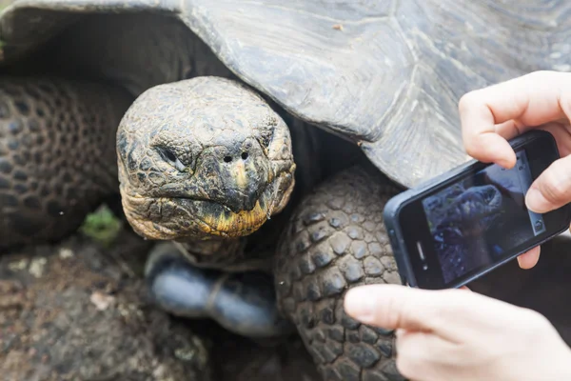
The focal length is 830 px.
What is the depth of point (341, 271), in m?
0.648
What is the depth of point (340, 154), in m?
0.761
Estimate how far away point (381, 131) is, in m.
0.622
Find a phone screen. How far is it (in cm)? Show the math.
Location: (482, 218)
Edges: (438, 257), (531, 173)
Apparent span = √((531 − 438)² + (257 − 173)²) = 125 px
Physical span ≈ 8.0 cm
Distance = focal length × physical span / apparent span = 830 × 8.0 / 125 = 53.1 cm
